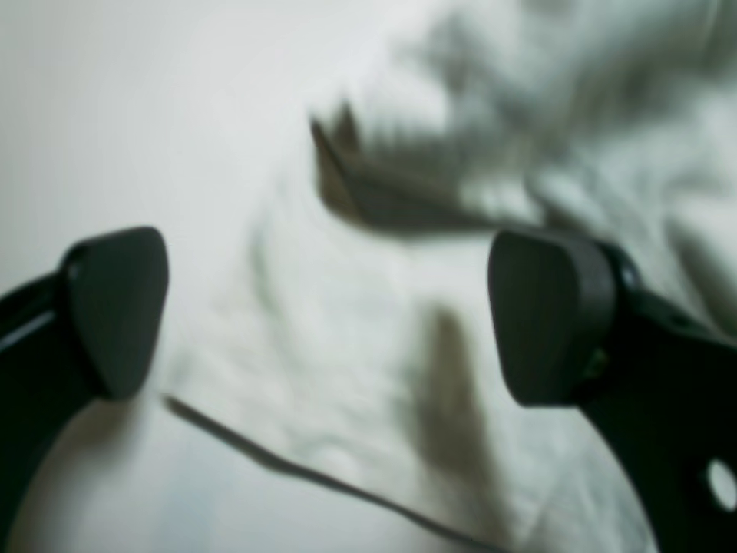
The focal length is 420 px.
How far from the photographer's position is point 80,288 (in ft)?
0.212

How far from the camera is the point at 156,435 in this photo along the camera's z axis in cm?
13.5

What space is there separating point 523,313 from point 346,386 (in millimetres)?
77

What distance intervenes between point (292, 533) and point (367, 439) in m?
0.038

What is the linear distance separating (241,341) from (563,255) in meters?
0.109

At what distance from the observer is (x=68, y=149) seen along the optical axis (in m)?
0.157

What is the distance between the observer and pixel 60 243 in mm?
148

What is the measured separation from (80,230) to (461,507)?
16.8 cm

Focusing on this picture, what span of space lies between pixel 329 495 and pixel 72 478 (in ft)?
0.284

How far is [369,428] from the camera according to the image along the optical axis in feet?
0.464

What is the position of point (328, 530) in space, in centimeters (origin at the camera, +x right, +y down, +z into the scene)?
(-1.3, 8.3, 13.5)

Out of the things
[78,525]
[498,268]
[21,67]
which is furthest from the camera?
[21,67]

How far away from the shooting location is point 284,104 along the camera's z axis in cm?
16.8

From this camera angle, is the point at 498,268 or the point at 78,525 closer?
the point at 498,268

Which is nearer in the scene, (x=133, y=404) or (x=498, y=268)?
(x=498, y=268)

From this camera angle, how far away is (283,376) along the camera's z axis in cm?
14.3

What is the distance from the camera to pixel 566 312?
0.071m

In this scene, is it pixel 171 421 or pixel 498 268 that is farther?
pixel 171 421

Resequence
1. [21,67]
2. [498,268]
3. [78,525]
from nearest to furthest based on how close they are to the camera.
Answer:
[498,268], [78,525], [21,67]

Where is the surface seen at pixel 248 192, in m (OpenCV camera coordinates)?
(-0.046, -0.032, 0.157)

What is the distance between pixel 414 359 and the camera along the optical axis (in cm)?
14.8

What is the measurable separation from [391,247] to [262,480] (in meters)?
0.092

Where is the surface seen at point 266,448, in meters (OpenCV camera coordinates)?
(-0.035, 0.058, 0.138)
